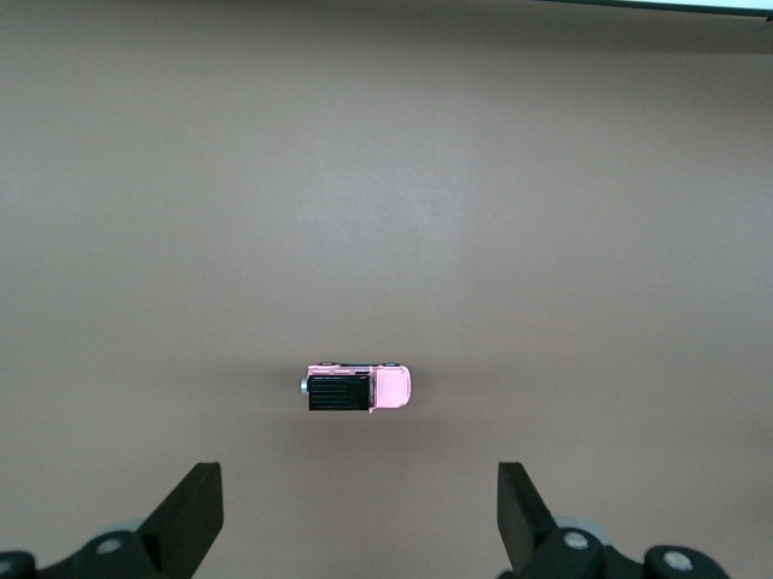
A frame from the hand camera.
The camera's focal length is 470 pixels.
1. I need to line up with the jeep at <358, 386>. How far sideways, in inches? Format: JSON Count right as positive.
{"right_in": -1.1}
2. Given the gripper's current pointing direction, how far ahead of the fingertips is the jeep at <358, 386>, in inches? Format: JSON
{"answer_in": 14.8}
